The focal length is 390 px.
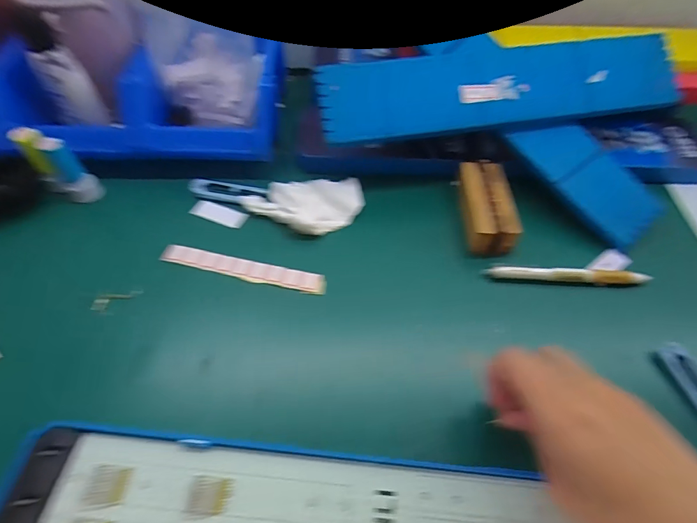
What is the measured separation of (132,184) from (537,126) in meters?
0.39

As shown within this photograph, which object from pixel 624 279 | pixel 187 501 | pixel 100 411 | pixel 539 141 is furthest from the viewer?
pixel 100 411

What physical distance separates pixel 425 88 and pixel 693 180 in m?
0.32

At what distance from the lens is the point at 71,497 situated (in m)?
0.24

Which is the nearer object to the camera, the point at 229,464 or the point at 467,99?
the point at 229,464

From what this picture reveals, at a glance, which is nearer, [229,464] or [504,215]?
[229,464]

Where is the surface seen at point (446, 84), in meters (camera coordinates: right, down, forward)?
(0.094, -0.167, 0.364)

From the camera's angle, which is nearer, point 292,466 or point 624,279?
point 292,466

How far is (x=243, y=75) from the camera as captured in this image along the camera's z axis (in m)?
0.43

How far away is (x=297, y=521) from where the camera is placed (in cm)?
23.6

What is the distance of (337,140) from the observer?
353mm

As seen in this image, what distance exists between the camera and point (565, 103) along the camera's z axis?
363mm

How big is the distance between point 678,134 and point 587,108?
16.1 cm

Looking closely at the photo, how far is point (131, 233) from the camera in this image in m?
0.40

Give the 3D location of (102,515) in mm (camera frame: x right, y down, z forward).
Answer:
(-142, 148, 238)

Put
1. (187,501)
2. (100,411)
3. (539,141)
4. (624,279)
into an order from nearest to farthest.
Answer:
(187,501) → (624,279) → (539,141) → (100,411)

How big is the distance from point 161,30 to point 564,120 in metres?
0.41

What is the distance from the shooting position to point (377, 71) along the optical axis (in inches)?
14.28

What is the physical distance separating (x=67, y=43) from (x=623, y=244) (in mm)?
536

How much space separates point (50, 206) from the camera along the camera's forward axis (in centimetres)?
38.0

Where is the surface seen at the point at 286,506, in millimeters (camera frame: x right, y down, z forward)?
(-36, 147, 240)

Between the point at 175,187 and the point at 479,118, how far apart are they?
299 millimetres

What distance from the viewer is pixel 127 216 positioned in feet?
1.31
